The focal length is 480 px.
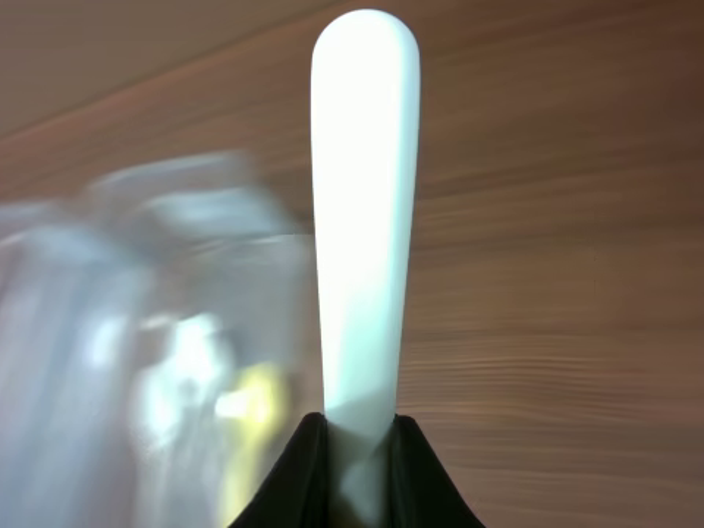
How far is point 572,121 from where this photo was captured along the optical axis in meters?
0.30

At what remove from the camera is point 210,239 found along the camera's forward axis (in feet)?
1.31

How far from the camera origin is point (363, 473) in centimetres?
8.8

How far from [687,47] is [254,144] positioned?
1.069 feet

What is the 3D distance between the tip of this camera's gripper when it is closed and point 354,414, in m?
0.01

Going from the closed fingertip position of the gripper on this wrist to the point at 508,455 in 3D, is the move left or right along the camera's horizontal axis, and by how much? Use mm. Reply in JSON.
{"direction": "right", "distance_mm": 82}

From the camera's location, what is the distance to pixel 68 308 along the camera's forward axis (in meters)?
0.45

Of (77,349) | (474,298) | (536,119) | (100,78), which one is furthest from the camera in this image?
(100,78)

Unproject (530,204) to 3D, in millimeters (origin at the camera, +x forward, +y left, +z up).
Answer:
(297, -112, 37)

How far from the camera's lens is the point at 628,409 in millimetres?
236

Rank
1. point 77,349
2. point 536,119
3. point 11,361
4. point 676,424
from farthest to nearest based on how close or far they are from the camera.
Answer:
point 11,361, point 77,349, point 536,119, point 676,424

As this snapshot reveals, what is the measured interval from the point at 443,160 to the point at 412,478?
11.54 inches

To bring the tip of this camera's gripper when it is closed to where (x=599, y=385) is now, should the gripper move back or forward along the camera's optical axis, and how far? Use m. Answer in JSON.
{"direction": "forward", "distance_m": 0.151}

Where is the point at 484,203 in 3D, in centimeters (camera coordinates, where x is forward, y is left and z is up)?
(31.0, -8.7, 4.0)

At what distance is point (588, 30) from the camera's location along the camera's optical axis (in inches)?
12.74

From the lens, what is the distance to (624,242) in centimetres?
26.5

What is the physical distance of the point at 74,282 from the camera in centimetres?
46.0

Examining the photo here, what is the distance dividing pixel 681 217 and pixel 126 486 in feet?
1.32

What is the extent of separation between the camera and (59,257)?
48.5 centimetres

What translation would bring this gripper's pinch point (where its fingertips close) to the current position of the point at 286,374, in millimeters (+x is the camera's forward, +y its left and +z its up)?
(231, 46, -41)

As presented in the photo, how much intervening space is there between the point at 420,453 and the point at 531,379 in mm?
209

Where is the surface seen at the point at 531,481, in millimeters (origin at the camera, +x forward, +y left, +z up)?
(243, -93, -112)

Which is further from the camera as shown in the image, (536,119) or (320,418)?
(536,119)

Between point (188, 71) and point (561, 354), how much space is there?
46.2cm

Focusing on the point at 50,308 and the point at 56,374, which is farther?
the point at 50,308

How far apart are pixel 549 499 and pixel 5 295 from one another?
0.54 metres

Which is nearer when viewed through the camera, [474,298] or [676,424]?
[676,424]
